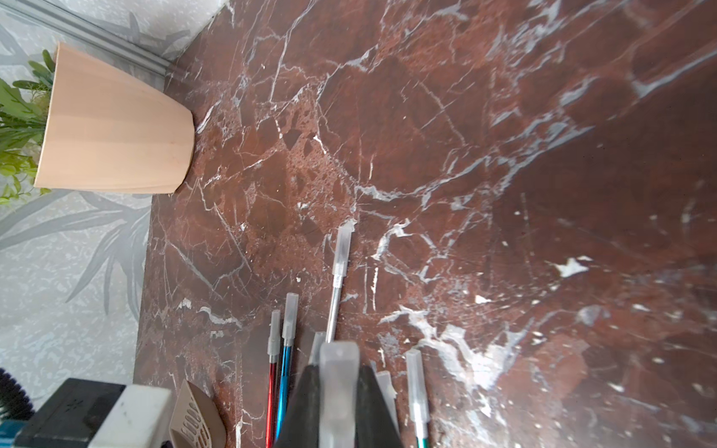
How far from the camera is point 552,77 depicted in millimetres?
179

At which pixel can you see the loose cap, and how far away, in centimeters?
[337, 398], 8.8 centimeters

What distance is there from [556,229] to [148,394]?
224 mm

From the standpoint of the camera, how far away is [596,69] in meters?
0.17

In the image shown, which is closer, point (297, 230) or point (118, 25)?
point (297, 230)

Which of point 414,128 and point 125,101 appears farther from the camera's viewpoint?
point 125,101

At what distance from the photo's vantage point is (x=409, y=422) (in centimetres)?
21.2

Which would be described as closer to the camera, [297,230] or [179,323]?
[297,230]

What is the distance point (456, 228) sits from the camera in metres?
0.20

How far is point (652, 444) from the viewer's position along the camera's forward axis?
146mm

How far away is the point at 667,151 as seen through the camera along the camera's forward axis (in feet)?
0.49

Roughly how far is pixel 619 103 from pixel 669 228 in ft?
0.21

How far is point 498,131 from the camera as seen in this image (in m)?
0.19

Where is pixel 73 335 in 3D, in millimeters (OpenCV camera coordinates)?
(-567, 206, 528)

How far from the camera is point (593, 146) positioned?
6.52 inches

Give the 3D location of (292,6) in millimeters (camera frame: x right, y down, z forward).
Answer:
(-83, -251, 340)

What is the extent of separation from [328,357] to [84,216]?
2.343ft

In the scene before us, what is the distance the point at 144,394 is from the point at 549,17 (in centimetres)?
29.3
